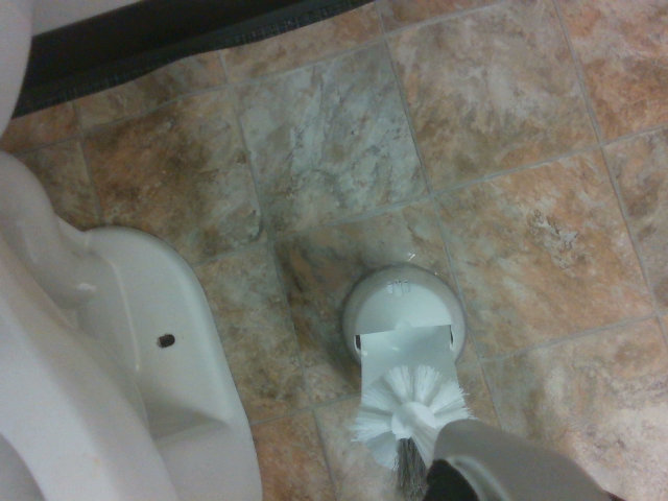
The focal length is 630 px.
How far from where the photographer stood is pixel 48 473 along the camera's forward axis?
0.375 m

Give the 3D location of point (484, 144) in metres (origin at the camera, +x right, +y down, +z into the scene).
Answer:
(0.177, -0.118, 0.750)

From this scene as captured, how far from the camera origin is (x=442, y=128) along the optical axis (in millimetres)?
757

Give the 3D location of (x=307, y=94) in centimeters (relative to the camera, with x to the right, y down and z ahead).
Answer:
(-3.4, -18.5, 78.1)

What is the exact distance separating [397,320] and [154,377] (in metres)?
0.342

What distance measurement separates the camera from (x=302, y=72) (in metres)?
0.783

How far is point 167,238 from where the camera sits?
782mm

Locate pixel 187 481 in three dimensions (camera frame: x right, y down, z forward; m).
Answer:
(-0.143, 0.230, 0.619)

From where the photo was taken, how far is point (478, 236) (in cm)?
73.8

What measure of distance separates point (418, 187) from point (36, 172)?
48.1cm

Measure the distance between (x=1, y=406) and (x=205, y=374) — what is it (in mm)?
364

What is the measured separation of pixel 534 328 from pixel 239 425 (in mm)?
355

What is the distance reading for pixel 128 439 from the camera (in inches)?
15.87

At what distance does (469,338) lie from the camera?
2.390 feet

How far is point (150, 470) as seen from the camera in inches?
15.89

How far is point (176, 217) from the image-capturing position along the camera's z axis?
782 mm

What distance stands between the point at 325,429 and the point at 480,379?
0.188 m

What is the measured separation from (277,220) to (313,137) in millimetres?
112
